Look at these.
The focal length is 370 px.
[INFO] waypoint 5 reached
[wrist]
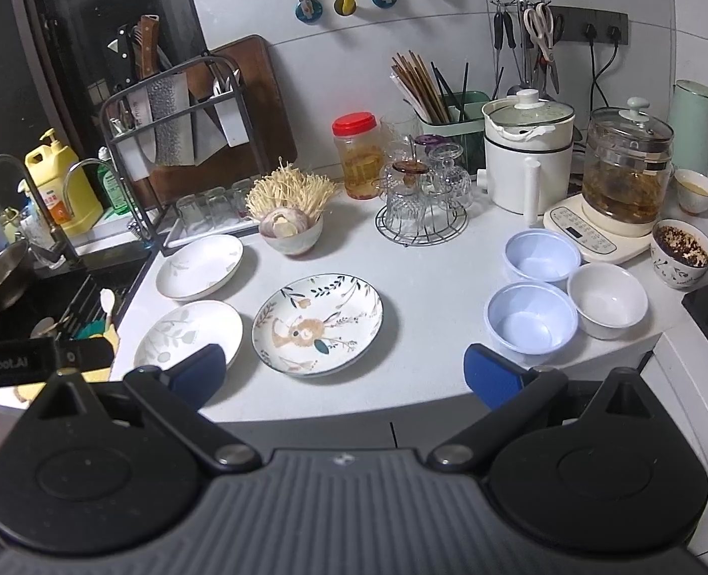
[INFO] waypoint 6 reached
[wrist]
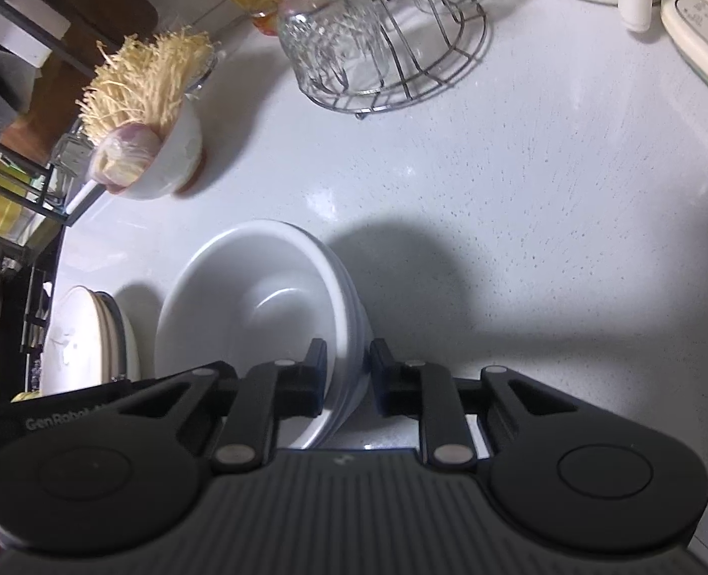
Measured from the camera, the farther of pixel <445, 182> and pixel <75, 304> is pixel <75, 304>.
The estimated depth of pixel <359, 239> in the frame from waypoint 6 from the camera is 22.7 centimeters.
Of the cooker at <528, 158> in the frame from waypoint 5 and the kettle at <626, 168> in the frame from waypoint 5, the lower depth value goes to the kettle.
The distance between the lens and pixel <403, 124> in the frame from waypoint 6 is 23.6 centimeters.
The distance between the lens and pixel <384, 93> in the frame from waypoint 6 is 24.5 centimeters.
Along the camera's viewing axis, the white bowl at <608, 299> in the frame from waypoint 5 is 43.0 centimeters out.
